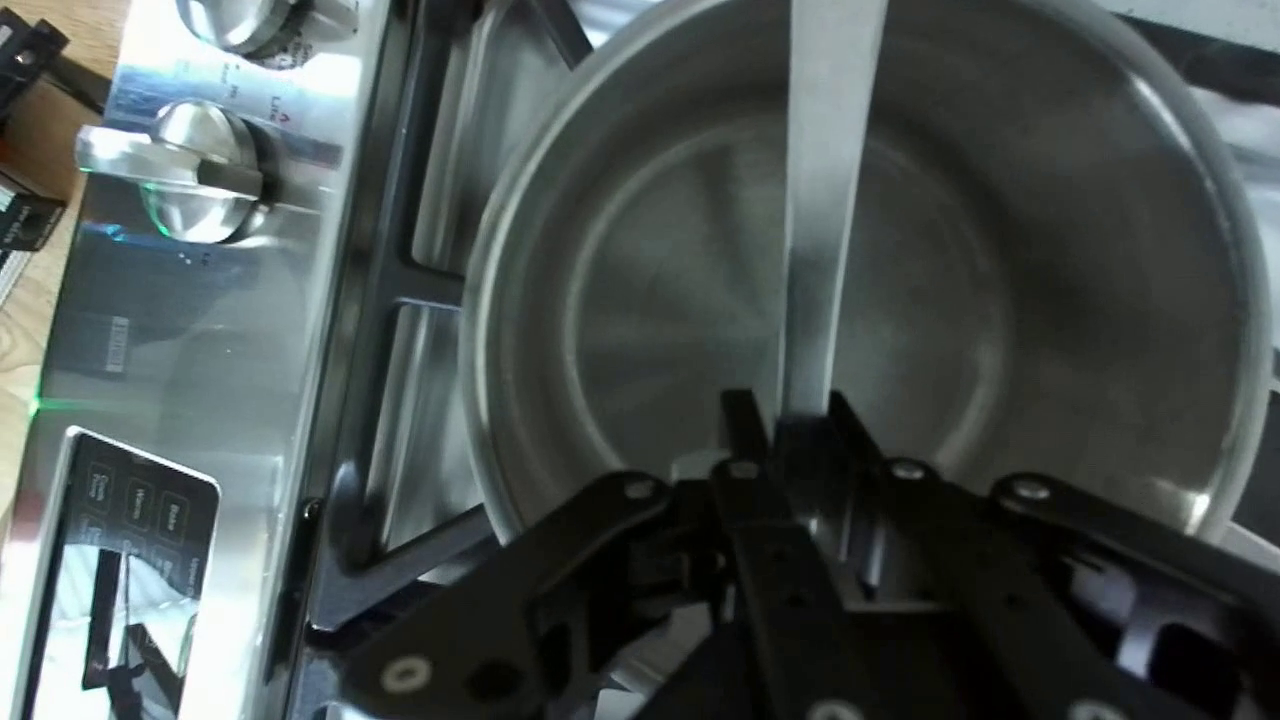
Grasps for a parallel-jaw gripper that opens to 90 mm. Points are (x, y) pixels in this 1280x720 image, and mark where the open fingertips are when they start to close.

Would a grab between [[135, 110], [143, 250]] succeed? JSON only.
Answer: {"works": true}

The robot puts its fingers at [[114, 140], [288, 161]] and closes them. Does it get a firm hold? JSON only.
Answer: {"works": true}

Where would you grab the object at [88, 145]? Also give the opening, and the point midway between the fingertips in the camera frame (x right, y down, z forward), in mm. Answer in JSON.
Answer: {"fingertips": [[131, 99], [274, 224]], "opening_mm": 80, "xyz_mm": [-164, -75, 271]}

